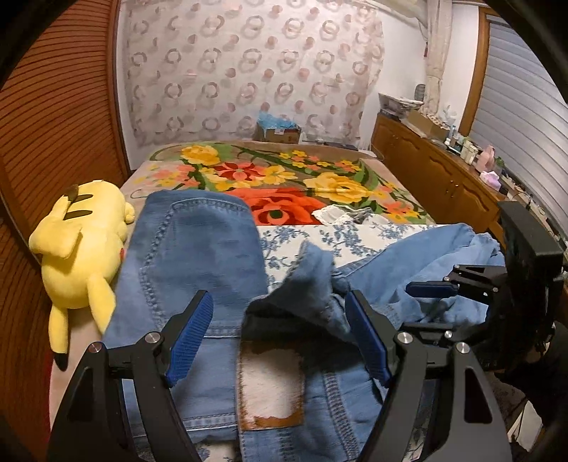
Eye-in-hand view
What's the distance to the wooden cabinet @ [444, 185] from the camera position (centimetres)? 115.9 cm
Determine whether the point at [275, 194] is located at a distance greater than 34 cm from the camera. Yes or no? yes
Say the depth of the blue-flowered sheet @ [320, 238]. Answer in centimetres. 30.5 cm
